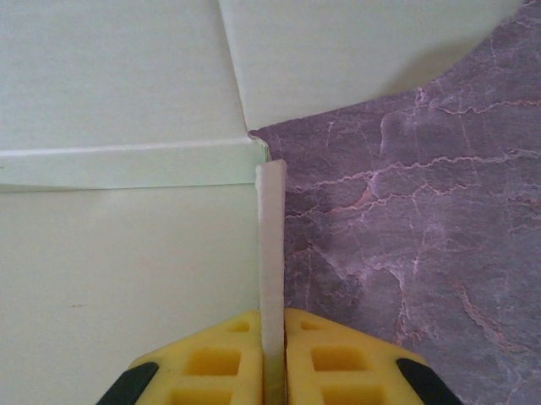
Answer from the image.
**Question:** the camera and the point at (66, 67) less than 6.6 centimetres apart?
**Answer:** no

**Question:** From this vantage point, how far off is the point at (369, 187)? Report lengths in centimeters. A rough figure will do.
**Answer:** around 11 centimetres

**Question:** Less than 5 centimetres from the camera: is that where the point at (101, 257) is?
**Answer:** no

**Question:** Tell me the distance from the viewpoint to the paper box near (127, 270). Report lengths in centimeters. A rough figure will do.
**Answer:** around 12 centimetres

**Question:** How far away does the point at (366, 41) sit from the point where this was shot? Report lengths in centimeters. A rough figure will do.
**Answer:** around 12 centimetres

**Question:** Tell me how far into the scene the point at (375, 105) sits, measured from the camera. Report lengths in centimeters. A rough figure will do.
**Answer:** around 11 centimetres

